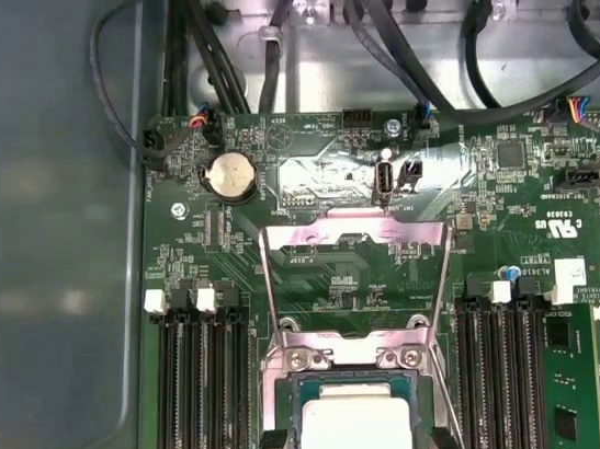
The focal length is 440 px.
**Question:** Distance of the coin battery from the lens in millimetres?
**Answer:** Roughly 186 mm.

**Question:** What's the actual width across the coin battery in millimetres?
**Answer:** Something like 22 mm.

